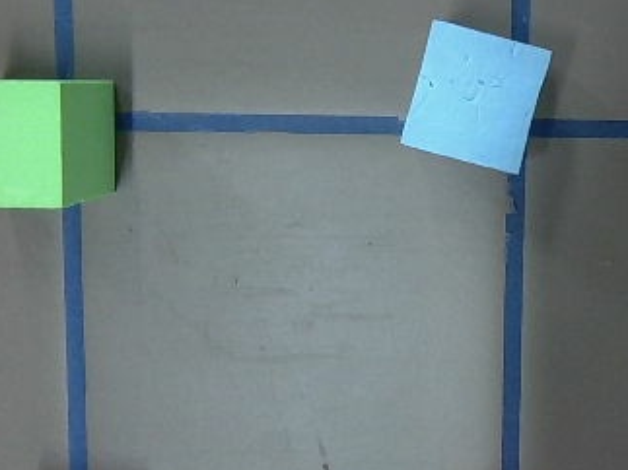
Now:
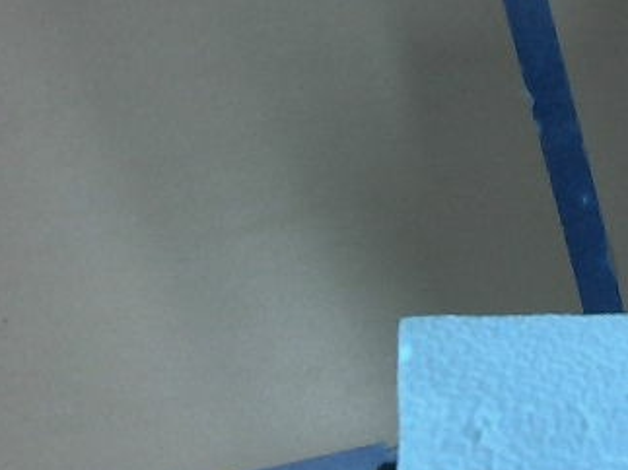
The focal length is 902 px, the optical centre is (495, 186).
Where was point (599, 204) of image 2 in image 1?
[530, 26]
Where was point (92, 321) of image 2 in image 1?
[282, 16]
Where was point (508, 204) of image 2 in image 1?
[489, 14]
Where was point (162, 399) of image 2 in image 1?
[299, 65]
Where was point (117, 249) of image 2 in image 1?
out of view
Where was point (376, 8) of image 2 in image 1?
out of view
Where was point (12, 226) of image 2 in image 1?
out of view
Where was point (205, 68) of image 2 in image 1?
out of view
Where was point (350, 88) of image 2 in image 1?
out of view
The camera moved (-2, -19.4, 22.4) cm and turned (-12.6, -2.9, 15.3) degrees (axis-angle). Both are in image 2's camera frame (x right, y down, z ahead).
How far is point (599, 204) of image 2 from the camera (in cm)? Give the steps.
Match in image 1: (530, 26)
Lens distortion: small
With the camera's turn undone = (530, 26) rotated by (12.6, 2.9, -15.3) degrees = (505, -199)
Disparity in y = -199 - 204 = -403 px
Pixels from centre = -199 - 186 = -385 px
Depth = (focal length · move down - pixels from centre · move ahead) / disparity = (902 · (-19.4) - (-385) · 22.4) / (-403) = (-17498.8 - (-8624)) / (-403) = -8874.8 / (-403) = 22.0 cm
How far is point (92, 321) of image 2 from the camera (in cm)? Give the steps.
Match in image 1: (282, 16)
Lens distortion: small
With the camera's turn undone = (282, 16) rotated by (12.6, 2.9, -15.3) degrees = (252, -134)
Disparity in y = -134 - 321 = -455 px
Pixels from centre = -134 - 186 = -320 px
Depth = (focal length · move down - pixels from centre · move ahead) / disparity = (902 · (-19.4) - (-320) · 22.4) / (-455) = (-17498.8 - (-7168)) / (-455) = -10330.8 / (-455) = 22.7 cm
